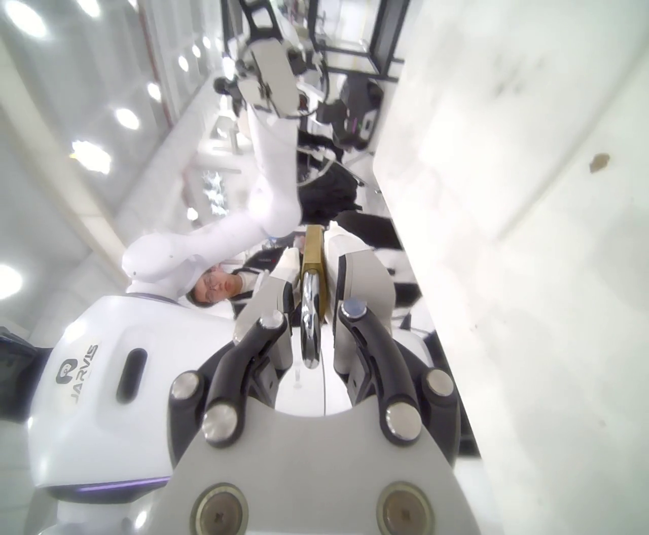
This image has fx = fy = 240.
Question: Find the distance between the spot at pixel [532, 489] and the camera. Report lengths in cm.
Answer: That's 18 cm.

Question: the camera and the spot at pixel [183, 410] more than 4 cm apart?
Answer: yes

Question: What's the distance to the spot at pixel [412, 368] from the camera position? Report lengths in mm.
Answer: About 77 mm.

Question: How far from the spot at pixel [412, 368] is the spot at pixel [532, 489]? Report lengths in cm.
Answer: Somewhere around 24 cm.

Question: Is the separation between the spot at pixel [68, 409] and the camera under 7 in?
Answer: no

